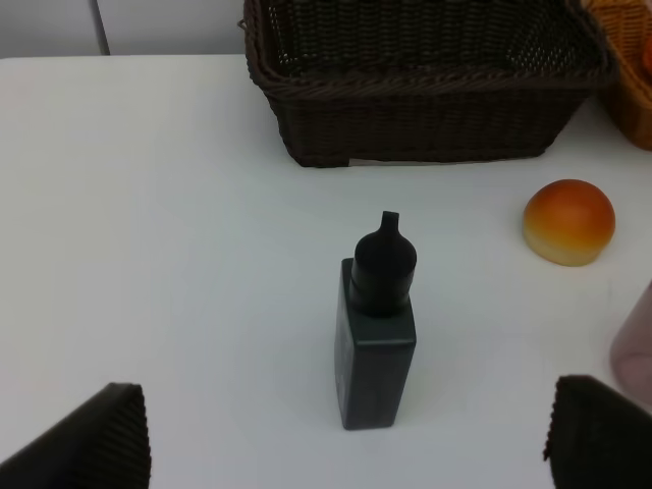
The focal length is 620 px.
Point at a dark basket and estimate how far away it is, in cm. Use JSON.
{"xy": [388, 80], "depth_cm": 45.2}
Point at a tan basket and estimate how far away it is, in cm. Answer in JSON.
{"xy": [626, 19], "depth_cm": 63.7}
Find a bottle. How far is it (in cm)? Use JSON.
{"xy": [374, 336], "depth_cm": 29.4}
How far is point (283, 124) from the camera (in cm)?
49.5
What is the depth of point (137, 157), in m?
0.532
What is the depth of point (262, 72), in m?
0.461
